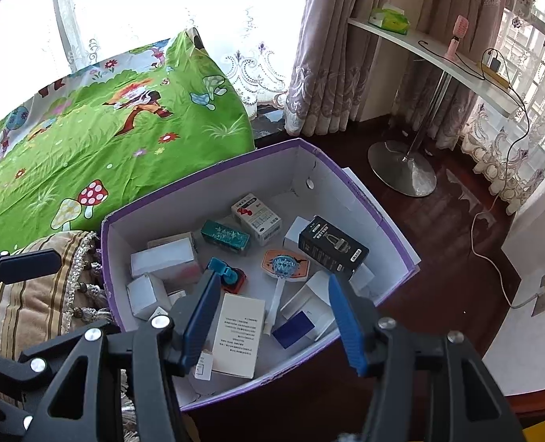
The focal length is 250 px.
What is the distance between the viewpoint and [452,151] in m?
1.230

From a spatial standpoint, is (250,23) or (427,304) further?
(427,304)

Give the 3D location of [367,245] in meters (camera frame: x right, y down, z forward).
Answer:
(0.126, 0.033, 0.308)

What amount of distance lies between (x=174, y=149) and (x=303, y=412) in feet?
2.707

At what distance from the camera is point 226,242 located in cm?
34.2

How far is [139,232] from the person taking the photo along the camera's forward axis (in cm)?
30.7

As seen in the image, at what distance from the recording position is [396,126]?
56.22 inches

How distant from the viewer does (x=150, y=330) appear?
0.234 feet

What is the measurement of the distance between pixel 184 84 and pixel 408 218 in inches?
42.17

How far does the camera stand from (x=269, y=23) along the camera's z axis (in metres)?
0.726

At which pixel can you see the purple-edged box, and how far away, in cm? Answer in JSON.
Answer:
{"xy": [383, 218], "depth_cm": 26.9}

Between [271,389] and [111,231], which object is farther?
[271,389]

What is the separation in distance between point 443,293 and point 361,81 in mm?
1067

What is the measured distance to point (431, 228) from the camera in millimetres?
1018

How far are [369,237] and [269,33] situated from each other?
0.947 m

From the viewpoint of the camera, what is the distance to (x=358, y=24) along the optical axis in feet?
2.116

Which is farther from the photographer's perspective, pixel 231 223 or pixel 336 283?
pixel 231 223

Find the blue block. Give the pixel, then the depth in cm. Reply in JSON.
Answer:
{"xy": [293, 328], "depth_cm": 28.6}

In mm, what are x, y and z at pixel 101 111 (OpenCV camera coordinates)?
(-394, -246, 420)
